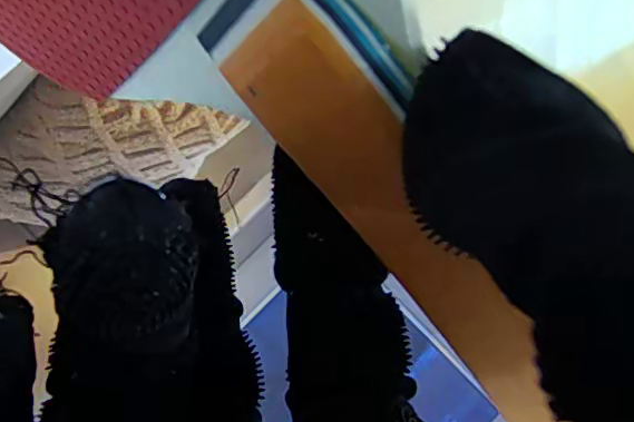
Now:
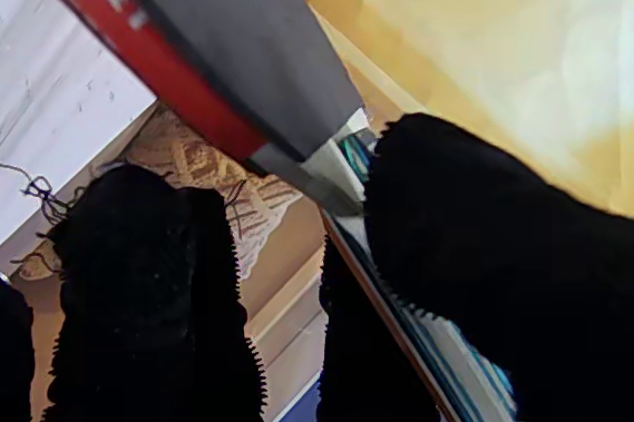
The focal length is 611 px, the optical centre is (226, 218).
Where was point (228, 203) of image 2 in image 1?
[134, 148]
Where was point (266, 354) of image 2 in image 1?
hidden
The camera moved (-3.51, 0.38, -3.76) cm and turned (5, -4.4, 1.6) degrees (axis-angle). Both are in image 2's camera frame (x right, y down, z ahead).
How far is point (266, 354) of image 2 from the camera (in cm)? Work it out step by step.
Same point in image 1: hidden, so can't triangulate
Depth: about 54.0 cm
